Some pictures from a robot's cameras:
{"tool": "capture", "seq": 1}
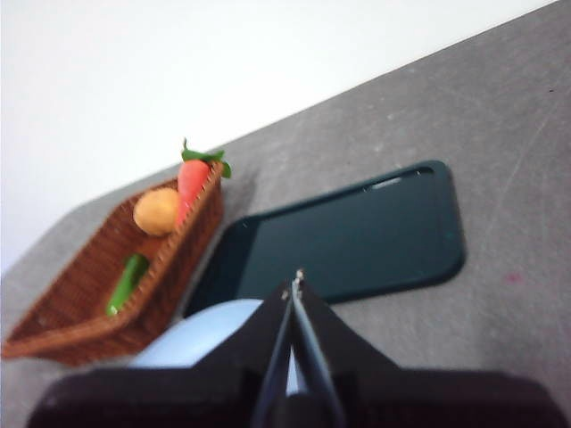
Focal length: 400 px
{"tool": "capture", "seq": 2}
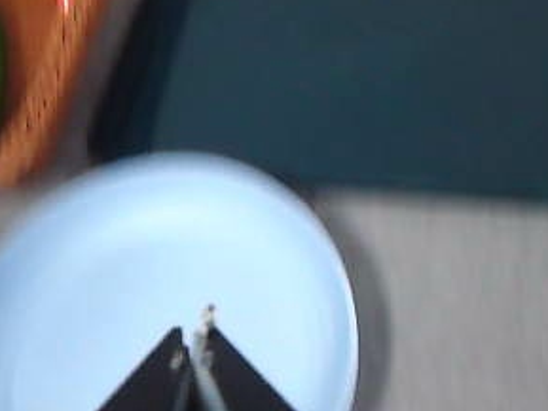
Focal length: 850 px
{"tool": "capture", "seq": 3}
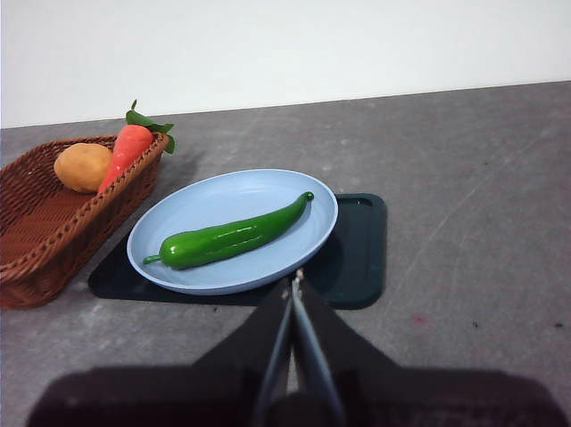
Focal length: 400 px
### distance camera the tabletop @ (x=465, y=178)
I'd estimate 44.4cm.

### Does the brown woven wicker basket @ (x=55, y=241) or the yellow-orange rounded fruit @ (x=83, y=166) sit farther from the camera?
The yellow-orange rounded fruit is the more distant one.

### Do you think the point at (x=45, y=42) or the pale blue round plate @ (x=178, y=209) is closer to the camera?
It's the pale blue round plate @ (x=178, y=209).

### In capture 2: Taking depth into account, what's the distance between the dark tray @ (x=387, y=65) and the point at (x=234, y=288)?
Around 13.9cm, point to point.

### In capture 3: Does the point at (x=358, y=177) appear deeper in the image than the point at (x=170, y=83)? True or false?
False

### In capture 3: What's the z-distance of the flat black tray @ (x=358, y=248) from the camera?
That's 36.1cm.

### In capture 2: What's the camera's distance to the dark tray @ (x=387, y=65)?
The camera is 43.8cm from the dark tray @ (x=387, y=65).

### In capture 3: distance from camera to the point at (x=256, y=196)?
The point at (x=256, y=196) sits about 45.2cm away.

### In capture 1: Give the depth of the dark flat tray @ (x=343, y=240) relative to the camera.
It's about 37.7cm away.

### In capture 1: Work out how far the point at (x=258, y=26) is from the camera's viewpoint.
69.4cm from the camera.

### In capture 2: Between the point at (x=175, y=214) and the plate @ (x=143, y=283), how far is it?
Somewhere around 3.7cm.

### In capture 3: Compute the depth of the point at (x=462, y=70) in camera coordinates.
About 67.7cm from the camera.

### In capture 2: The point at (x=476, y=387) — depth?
It's about 35.5cm away.

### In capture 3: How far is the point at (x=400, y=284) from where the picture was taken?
I'd estimate 32.2cm.

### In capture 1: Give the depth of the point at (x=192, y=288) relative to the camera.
Close to 44.2cm.

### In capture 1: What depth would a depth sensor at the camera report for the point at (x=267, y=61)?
That's 72.6cm.

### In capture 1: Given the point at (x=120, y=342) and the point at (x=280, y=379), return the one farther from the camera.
Farther: the point at (x=120, y=342)

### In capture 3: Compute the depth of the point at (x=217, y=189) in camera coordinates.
I'd say 45.9cm.

